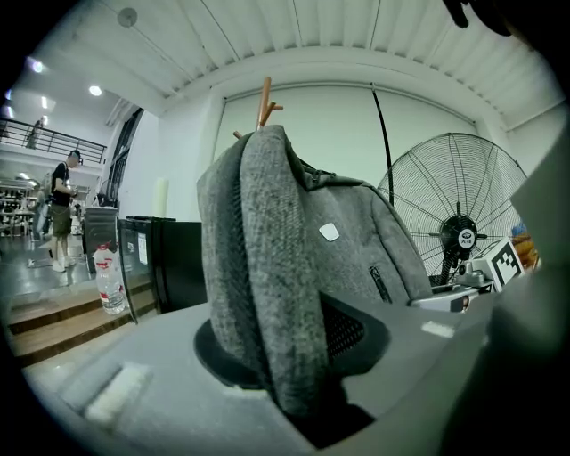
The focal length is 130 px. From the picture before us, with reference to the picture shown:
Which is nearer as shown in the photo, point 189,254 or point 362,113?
point 189,254

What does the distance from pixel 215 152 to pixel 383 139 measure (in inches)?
67.15

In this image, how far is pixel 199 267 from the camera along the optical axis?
54.1 centimetres

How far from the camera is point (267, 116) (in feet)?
1.271

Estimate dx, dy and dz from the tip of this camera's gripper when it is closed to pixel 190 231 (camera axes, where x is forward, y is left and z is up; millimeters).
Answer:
(380, 410, 33)

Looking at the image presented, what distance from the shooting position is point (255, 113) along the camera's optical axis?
119.4 cm

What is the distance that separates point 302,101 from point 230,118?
83.5 cm

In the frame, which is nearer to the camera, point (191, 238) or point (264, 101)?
point (264, 101)

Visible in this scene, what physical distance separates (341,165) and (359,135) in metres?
0.360

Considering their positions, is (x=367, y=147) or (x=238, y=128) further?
(x=238, y=128)

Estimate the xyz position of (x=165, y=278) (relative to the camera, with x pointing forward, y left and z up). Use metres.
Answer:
(0.356, 0.422, -0.181)

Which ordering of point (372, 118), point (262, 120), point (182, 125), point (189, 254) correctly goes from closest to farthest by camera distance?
point (262, 120) → point (189, 254) → point (372, 118) → point (182, 125)

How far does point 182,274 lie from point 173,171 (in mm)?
1359

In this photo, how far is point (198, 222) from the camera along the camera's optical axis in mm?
537

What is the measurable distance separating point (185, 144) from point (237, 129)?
593 mm

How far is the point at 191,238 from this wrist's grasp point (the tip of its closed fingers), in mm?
564

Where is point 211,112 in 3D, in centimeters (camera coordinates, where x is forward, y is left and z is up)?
(112.1, 84.1, 127.4)

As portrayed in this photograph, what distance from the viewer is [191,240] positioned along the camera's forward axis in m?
0.495

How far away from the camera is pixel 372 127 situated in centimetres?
96.1

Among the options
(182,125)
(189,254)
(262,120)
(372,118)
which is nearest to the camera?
(262,120)

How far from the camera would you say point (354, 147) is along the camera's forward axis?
39.61 inches

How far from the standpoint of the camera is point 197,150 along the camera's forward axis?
107.7 cm

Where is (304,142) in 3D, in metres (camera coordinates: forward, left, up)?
(1.095, -0.157, 0.752)

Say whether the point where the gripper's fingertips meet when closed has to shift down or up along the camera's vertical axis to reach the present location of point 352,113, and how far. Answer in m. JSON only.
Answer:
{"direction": "up", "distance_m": 1.141}

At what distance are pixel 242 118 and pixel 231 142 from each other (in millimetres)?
322

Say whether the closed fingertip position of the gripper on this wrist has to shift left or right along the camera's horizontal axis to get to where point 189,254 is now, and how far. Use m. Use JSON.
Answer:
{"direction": "left", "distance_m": 0.413}

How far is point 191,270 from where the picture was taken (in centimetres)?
49.2
